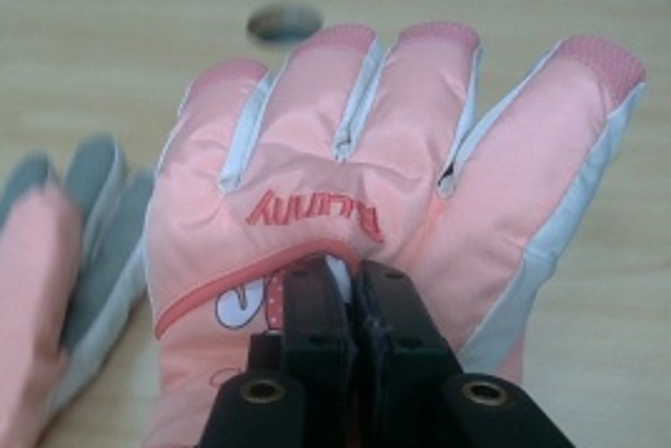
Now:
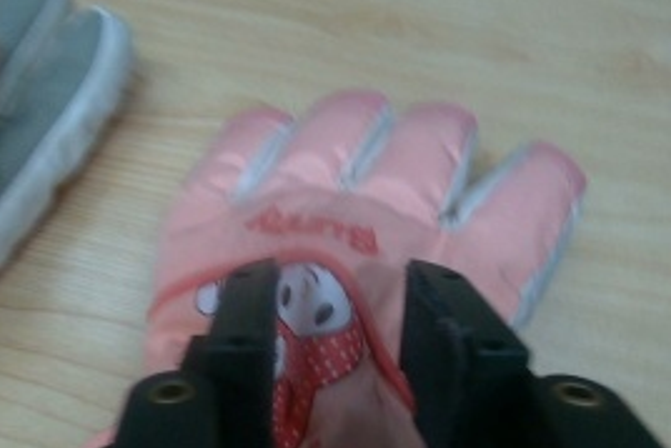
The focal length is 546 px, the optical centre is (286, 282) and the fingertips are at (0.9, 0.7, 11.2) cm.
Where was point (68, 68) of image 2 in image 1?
[132, 217]
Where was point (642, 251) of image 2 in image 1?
[596, 298]
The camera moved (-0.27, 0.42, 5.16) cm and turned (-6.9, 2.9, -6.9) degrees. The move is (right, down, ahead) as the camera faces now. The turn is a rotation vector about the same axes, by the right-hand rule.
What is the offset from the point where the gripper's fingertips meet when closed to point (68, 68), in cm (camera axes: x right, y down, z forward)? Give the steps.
Match in image 1: (132, 217)
Lens distortion: small
Corrected for the turn = (132, 217) rotated by (6.9, -2.9, 6.9) degrees = (111, 127)
Parallax in y = 127 - 68 = 59 px
Pixels from centre = 127 - 282 = -155 px
Depth = (focal length * move down - pixels from centre * move ahead) / parallax = (546 * 0.42 - (-155) * 5.16) / 59 = (229.32 - (-799.8)) / 59 = 1029.12 / 59 = 17.4 cm
Right of the camera = (x - centre x) * depth / focal length = (68 - 286) * 17.4 / 546 = -6.9 cm
Down from the camera = (y - centre y) * depth / focal length = (68 - 282) * 17.4 / 546 = -6.8 cm
Offset = (right, down, depth) - fingertips = (-6.9, -6.8, 17.4) - (0.9, 0.7, 11.2) = (-7.8, -7.5, 6.2) cm
Between the fingers? no
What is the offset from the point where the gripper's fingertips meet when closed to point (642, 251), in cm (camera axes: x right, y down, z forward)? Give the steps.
Match in image 1: (596, 298)
Lens distortion: small
Corrected for the turn = (596, 298) rotated by (6.9, -2.9, 6.9) degrees = (560, 267)
Parallax in x = 560 - 642 = -82 px
Pixels from centre = 560 - 286 = 274 px
Depth = (focal length * move right - pixels from centre * move ahead) / parallax = (546 * (-0.27) - 274 * 5.16) / (-82) = (-147.42 - 1413.84) / (-82) = -1561.26 / (-82) = 19.0 cm
Right of the camera = (x - centre x) * depth / focal length = (642 - 286) * 19.0 / 546 = 12.4 cm
Down from the camera = (y - centre y) * depth / focal length = (251 - 282) * 19.0 / 546 = -1.1 cm
Offset = (right, down, depth) - fingertips = (12.4, -1.1, 19.0) - (0.9, 0.7, 11.2) = (11.5, -1.8, 7.8) cm
Between the fingers? no
